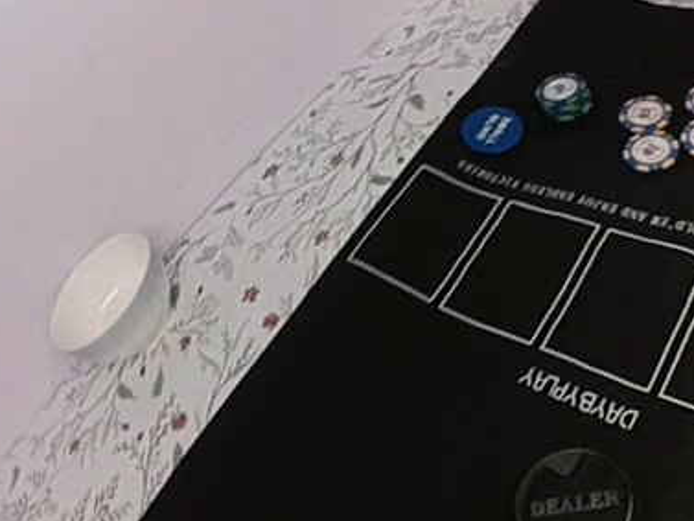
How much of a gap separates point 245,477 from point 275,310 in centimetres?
14.1

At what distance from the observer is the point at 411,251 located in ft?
1.428

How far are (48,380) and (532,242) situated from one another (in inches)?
18.30

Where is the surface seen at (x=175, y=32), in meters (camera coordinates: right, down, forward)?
(-0.158, -0.202, 0.527)

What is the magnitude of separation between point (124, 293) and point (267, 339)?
15.5cm

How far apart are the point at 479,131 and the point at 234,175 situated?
262mm

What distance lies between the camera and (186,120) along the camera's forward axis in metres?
0.567

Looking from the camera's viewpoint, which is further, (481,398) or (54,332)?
(54,332)

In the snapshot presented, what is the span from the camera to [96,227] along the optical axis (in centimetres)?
54.7

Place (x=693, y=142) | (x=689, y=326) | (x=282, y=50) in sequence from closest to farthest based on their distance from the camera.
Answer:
1. (x=689, y=326)
2. (x=693, y=142)
3. (x=282, y=50)

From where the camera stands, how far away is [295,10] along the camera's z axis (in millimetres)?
591

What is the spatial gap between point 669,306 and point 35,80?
49.8cm

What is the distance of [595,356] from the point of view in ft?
1.092

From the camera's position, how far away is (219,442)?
15.95 inches

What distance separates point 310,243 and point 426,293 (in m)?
0.133

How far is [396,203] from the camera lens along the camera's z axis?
461mm

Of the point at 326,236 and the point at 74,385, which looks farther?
the point at 74,385

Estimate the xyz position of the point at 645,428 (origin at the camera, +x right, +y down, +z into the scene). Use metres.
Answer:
(0.154, 0.089, 0.294)

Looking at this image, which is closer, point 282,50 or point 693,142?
point 693,142

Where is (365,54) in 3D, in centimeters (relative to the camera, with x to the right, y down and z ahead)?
(1.7, -22.2, 65.5)

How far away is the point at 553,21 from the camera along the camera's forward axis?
0.519 m

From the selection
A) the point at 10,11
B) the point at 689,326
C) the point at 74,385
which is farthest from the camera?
the point at 74,385

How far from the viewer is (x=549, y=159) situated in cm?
43.8
